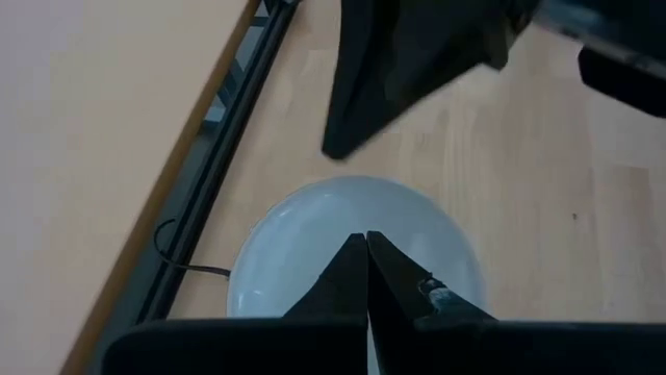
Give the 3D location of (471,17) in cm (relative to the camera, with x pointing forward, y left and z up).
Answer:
(10.7, -4.3, 5.6)

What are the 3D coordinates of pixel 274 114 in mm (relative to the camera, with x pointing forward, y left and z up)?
(367, 67, 84)

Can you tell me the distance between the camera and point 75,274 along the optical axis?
0.32m

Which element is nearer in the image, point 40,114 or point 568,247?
point 568,247

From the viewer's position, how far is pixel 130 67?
433 millimetres

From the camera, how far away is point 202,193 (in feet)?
1.05

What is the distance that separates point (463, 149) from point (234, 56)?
30.1 cm

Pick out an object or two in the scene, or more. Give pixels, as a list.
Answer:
- globe [312,240]

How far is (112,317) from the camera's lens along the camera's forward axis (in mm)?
311

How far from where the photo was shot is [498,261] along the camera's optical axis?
271 millimetres

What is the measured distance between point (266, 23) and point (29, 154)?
323 mm

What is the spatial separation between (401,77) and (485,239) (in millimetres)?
200

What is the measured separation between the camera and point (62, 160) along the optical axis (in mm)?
385

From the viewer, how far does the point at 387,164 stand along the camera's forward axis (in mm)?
321

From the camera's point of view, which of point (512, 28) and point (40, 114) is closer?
point (512, 28)

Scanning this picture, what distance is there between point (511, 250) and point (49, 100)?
563 millimetres

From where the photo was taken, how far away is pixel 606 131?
0.30 metres

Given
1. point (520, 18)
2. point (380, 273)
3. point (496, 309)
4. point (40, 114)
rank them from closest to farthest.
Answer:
point (380, 273)
point (520, 18)
point (496, 309)
point (40, 114)
